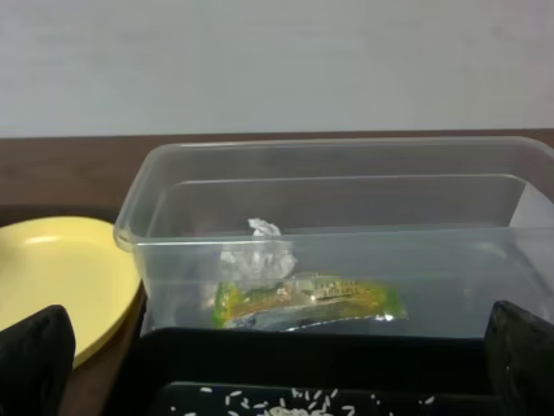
How far are the tips of the gripper jaws from the yellow plate at x=45, y=262, in millimeters? Answer in JSON.
Answer:
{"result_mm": 339}
